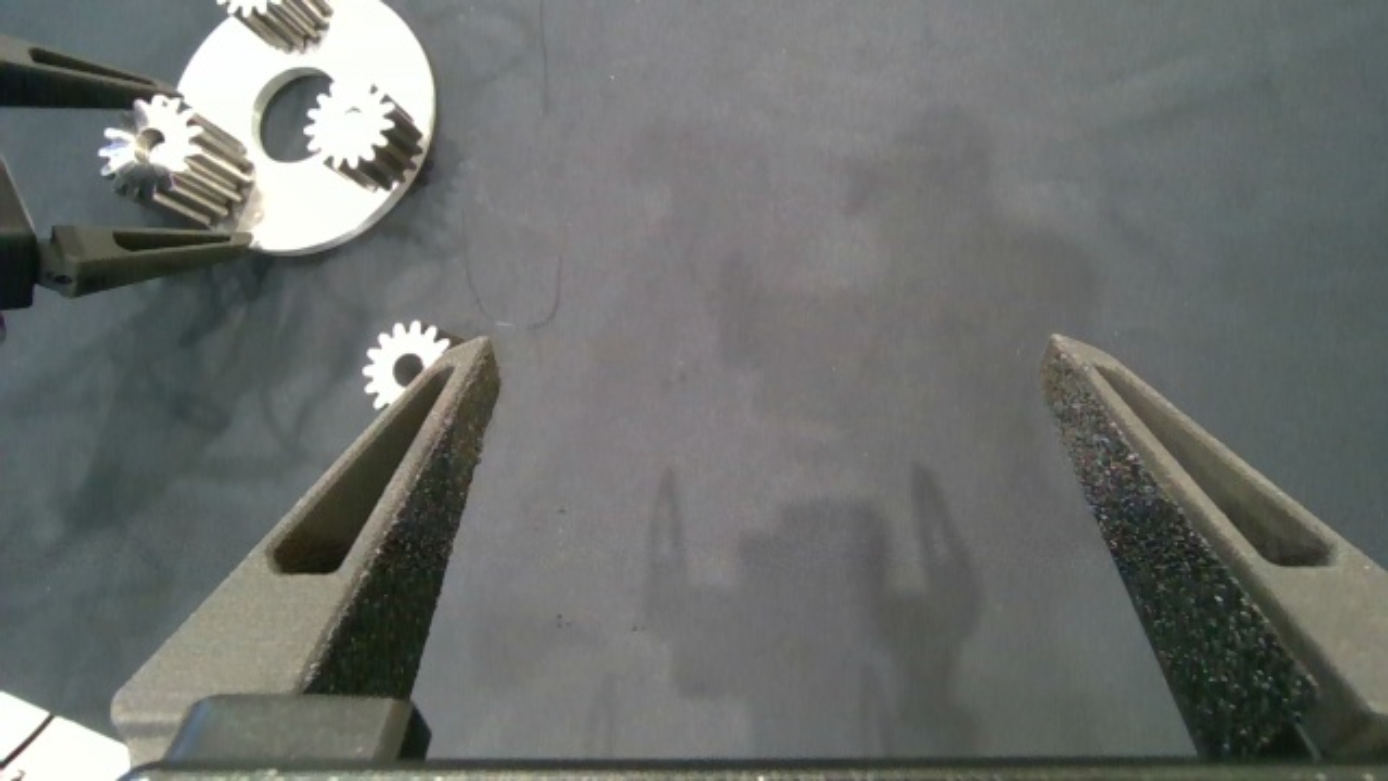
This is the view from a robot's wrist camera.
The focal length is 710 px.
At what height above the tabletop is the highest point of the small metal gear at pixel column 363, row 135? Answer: 3.3 centimetres
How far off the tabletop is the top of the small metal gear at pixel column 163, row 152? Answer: 4.5 centimetres
